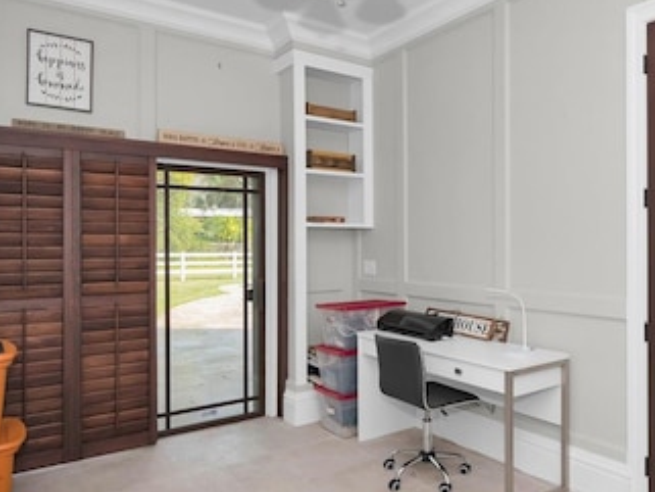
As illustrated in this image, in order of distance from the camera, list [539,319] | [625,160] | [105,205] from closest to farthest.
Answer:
[625,160], [539,319], [105,205]

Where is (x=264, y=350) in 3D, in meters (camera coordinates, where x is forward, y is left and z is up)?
(4.62, 0.48, -0.86)

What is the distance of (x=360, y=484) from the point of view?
10.4 ft

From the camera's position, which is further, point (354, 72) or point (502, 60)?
point (354, 72)

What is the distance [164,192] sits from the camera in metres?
4.31

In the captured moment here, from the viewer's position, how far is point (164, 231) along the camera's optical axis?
432cm

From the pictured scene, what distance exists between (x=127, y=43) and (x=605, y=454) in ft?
13.4

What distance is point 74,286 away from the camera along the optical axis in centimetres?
374

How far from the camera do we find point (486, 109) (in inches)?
143

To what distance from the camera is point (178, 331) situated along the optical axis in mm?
4365

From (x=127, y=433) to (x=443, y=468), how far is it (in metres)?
2.13

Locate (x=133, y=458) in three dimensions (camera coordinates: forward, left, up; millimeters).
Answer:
(3769, 1233, -1395)

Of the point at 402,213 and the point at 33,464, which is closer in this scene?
the point at 33,464

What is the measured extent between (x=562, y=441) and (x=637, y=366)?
0.62m

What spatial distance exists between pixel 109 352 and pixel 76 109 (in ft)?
5.36

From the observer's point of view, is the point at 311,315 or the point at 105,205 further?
the point at 311,315

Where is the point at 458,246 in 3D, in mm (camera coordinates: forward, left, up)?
(3865, -943, -5)

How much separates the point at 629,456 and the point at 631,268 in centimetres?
98

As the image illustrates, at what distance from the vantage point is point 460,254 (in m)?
3.84

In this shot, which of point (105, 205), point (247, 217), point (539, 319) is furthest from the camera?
point (247, 217)

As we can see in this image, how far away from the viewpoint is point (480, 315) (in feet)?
12.0

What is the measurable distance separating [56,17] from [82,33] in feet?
0.55

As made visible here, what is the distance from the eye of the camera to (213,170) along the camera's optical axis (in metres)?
4.49
